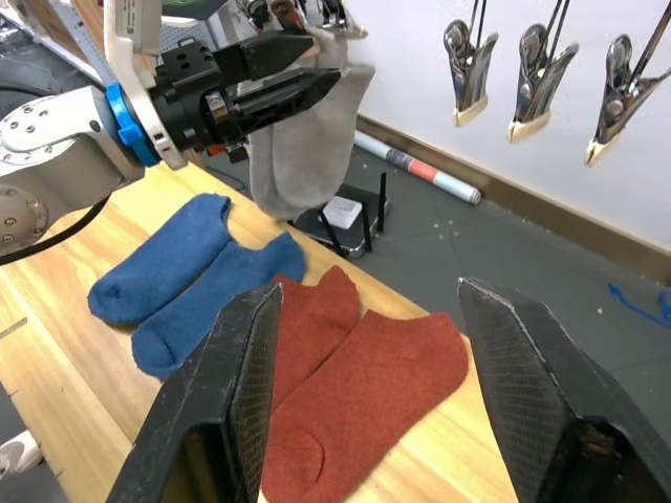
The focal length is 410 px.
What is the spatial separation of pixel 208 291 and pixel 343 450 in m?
0.197

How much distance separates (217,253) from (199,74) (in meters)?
0.233

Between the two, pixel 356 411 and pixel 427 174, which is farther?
pixel 427 174

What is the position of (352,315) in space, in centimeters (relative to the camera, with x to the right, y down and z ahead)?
(1.5, 6.0, 36.3)

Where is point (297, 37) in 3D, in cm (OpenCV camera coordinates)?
(-2.6, -14.2, 27.3)

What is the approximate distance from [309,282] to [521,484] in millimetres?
329

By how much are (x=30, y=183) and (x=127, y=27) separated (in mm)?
100

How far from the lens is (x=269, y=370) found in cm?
8.4

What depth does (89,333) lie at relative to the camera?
39.1 centimetres

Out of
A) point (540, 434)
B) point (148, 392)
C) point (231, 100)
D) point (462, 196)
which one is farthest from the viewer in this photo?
point (462, 196)

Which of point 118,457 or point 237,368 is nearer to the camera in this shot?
point 237,368

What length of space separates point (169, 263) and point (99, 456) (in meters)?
0.182

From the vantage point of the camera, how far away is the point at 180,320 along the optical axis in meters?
0.379

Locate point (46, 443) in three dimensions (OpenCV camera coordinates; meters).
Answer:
(-0.238, 0.161, 0.331)

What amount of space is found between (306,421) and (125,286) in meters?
0.231

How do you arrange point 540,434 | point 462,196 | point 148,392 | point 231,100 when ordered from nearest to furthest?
point 540,434 → point 231,100 → point 148,392 → point 462,196

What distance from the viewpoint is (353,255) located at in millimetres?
1237

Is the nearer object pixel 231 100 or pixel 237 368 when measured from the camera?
pixel 237 368

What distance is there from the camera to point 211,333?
0.242ft

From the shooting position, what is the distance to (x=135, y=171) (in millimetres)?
256

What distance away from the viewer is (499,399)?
0.080 meters

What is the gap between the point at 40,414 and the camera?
347 millimetres

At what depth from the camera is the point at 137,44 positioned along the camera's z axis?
0.719 ft
